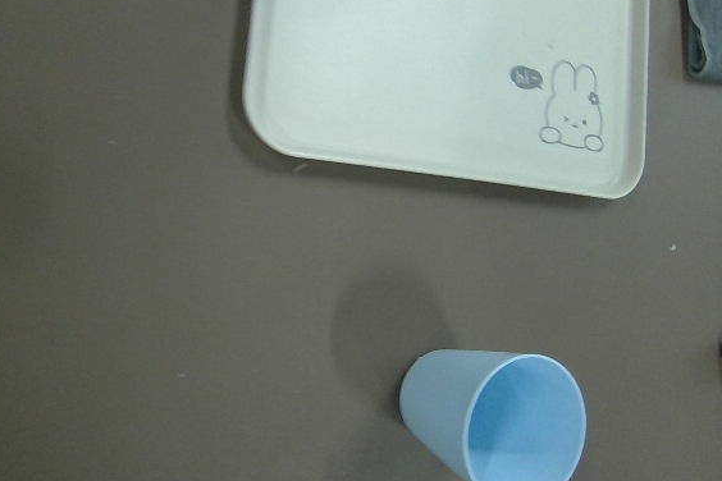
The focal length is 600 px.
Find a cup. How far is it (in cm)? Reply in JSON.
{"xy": [501, 415], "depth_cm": 34.3}
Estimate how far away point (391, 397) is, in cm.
35.6
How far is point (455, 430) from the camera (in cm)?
27.8
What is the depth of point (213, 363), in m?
0.318
